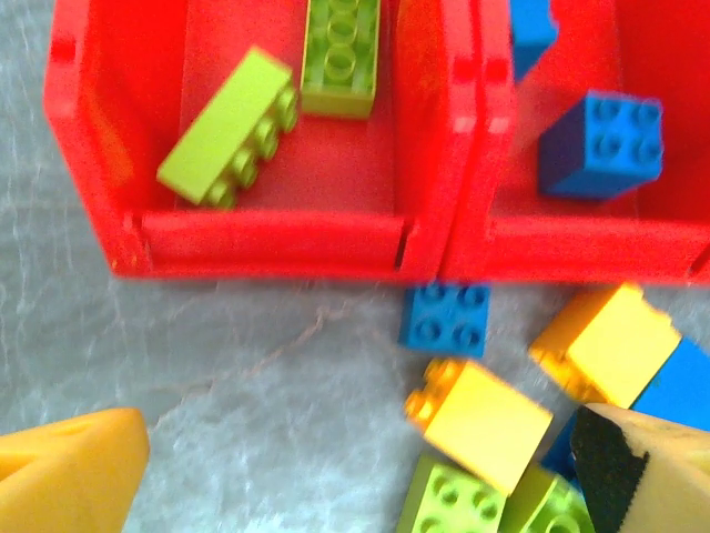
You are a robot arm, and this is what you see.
Operator: If the lime-green studded brick at x=235, y=132 is the target, is a rightward correction in the camera view the wrong move?
Robot: Yes
Operator: For the lime-green studded brick at x=235, y=132 to be deleted by the crop, which half of the frame should be trimmed off, left or right?
Robot: Left
